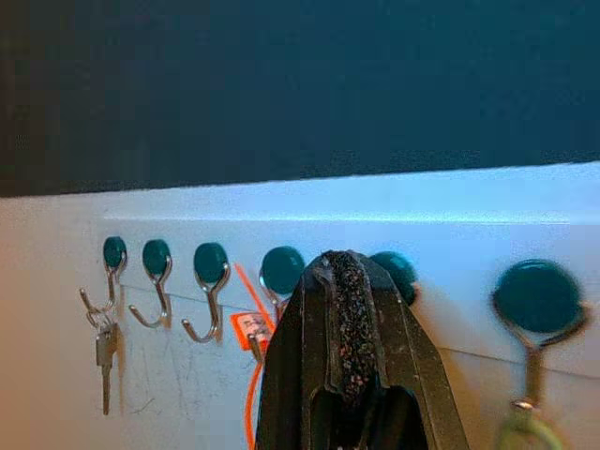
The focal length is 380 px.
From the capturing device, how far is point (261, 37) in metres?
0.158

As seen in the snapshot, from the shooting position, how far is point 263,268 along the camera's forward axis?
15.1 centimetres

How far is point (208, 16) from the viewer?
17.4 centimetres

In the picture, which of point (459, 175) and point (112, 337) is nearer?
point (459, 175)

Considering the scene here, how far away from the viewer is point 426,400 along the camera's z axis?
2.57 inches

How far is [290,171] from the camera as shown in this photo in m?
0.149

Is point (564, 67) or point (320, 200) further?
point (320, 200)

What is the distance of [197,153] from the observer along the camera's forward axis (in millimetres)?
182

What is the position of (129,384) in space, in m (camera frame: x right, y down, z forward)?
(-0.097, 0.092, 0.219)

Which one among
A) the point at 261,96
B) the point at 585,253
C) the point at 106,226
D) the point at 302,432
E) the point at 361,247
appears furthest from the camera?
the point at 106,226

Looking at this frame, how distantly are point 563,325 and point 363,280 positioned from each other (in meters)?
0.052

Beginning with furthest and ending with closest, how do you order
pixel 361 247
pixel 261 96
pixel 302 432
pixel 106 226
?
pixel 106 226
pixel 261 96
pixel 361 247
pixel 302 432

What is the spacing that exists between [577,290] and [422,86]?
0.072 metres

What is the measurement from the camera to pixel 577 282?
3.60 inches

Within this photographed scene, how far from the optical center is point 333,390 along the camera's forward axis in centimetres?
6.6

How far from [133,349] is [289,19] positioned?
7.33 inches

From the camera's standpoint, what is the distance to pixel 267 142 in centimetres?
15.7

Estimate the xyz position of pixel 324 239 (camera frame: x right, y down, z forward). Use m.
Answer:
(0.009, 0.005, 0.135)

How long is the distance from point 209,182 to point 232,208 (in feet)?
0.069

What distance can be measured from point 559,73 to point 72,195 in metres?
0.265

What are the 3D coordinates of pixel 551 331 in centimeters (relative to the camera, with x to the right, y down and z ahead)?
(6.2, 2.6, 9.4)

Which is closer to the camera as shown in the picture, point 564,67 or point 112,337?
point 564,67

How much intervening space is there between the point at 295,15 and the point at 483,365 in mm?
137
